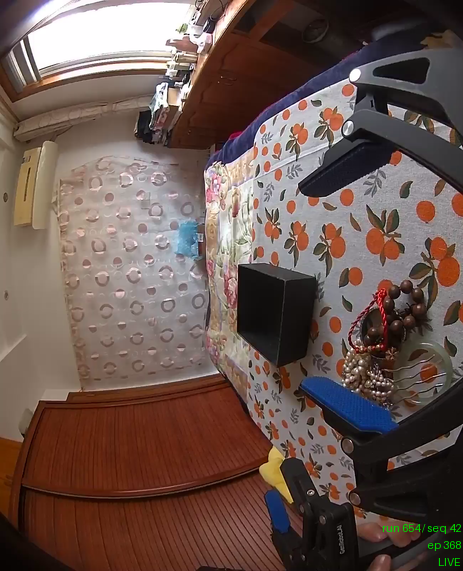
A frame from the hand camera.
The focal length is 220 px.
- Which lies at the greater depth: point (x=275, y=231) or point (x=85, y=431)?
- Point (x=85, y=431).
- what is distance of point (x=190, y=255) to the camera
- 2.12 m.
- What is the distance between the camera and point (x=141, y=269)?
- 1.95 m.
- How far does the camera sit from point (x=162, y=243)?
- 2.02 m.
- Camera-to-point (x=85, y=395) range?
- 1.66 m.
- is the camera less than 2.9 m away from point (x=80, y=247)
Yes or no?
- Yes.
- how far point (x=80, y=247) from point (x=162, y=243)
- 0.83 m.
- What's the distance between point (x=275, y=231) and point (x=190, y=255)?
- 1.86 m.
